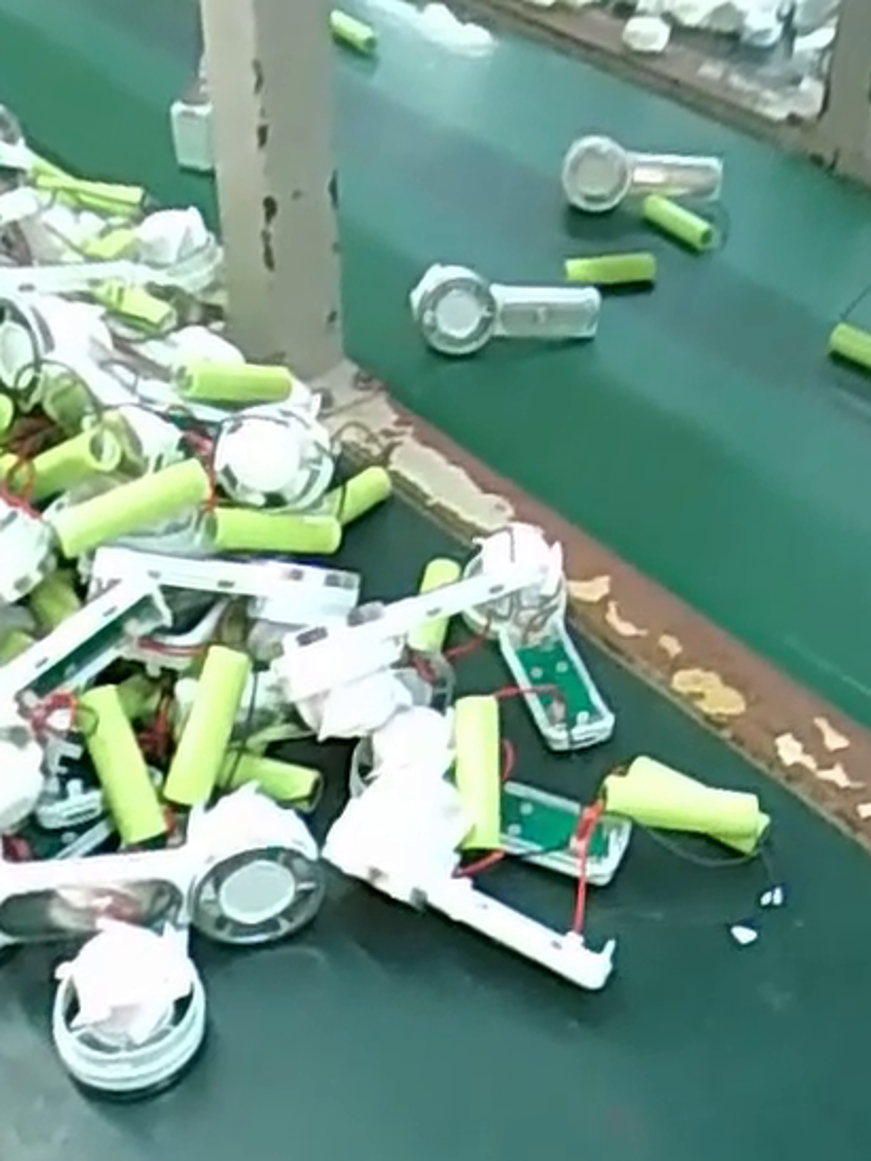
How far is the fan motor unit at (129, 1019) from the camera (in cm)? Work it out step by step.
Edge pixels: (125, 922), (125, 1097)
Real size ≈ 4.8 cm
Size in the image = 1097 - 922 = 175 px
Focal length ≈ 1440 px
Depth = focal length * real size / size in the image = 1440 * 4.8 / 175 = 39.5 cm
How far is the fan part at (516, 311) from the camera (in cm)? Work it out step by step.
Edge pixels: (410, 302), (596, 332)
Real size ≈ 9.3 cm
Size in the image = sqrt((596 - 410)^2 + (332 - 302)^2) = 188 px
Depth = focal length * real size / size in the image = 1440 * 9.3 / 188 = 71.2 cm
